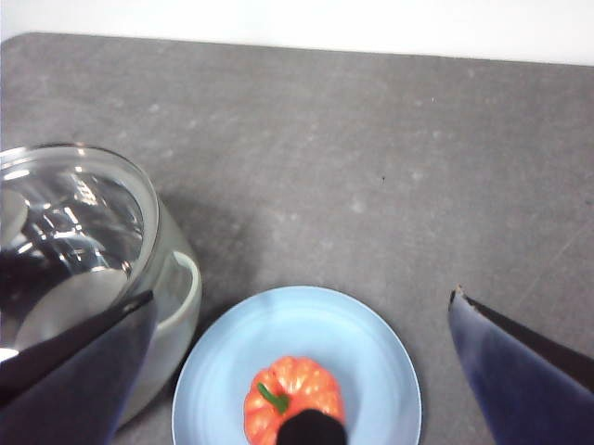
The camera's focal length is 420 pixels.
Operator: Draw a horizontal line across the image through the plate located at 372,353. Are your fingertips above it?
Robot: Yes.
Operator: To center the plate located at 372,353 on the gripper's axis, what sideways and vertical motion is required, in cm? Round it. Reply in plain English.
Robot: To line the gripper up with the plate located at 372,353 in its own frame, it should move 6 cm to the right and 17 cm down.
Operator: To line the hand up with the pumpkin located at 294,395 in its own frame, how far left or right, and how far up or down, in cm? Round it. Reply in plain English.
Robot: The alignment correction needed for the pumpkin located at 294,395 in the gripper frame is 1 cm to the left and 16 cm down.
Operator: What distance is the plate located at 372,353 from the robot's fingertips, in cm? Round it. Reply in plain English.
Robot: Right now, the plate located at 372,353 is 27 cm from the gripper tips.
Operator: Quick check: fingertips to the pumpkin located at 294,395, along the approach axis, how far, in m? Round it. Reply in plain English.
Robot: The fingertips would draw level with the pumpkin located at 294,395 after a forward move of 0.13 m.
